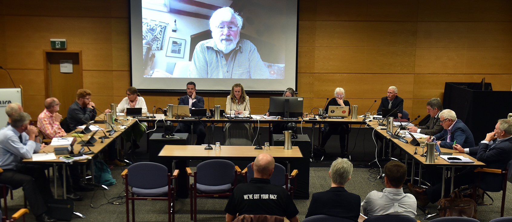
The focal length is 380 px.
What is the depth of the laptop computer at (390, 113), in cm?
587.5
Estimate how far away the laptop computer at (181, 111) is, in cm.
585.5
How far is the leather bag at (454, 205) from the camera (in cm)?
350.8
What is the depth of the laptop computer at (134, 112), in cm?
599.6
